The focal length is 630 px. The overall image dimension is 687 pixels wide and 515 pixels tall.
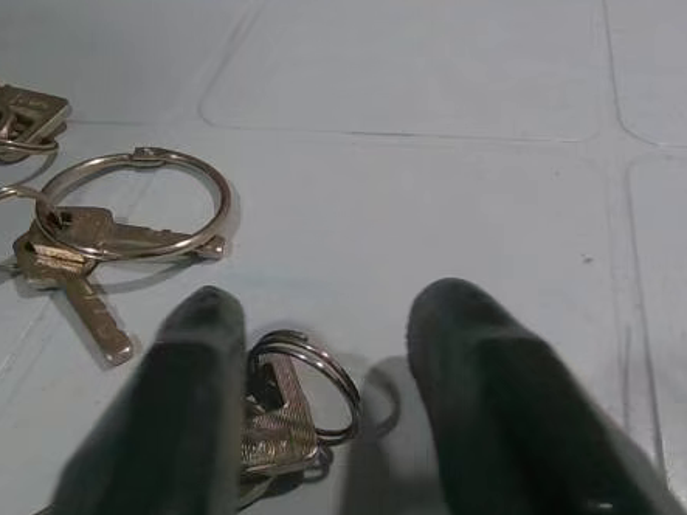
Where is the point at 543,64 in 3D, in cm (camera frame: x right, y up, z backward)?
(5.6, 5.5, -18.4)

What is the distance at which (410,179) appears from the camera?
0.477 ft

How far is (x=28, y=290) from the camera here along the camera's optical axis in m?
0.12

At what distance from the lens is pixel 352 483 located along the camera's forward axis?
96mm

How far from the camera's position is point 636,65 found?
0.18 metres

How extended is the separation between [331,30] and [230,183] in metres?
0.08

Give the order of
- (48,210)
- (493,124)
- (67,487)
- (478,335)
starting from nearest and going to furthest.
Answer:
(67,487)
(478,335)
(48,210)
(493,124)

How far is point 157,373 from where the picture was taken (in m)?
0.08

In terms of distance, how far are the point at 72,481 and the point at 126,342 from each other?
44 millimetres

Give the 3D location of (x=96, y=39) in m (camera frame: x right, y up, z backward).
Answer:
(-0.076, 0.067, -0.187)

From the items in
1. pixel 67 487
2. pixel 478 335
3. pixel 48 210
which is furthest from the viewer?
pixel 48 210

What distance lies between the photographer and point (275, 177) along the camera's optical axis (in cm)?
14.4

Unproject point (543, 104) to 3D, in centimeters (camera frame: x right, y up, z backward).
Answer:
(5.2, 4.0, -16.9)

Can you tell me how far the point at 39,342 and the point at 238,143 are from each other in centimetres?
6.8

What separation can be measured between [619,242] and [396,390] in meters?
0.06

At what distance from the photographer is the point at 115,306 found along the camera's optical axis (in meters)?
0.12

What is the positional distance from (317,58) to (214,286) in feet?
0.29

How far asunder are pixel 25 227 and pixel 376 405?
8.5cm

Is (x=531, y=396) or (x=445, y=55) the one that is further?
(x=445, y=55)

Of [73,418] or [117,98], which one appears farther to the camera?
[117,98]

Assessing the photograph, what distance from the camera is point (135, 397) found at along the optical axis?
0.08m

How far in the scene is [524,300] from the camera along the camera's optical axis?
0.399ft

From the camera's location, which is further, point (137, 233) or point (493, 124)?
point (493, 124)
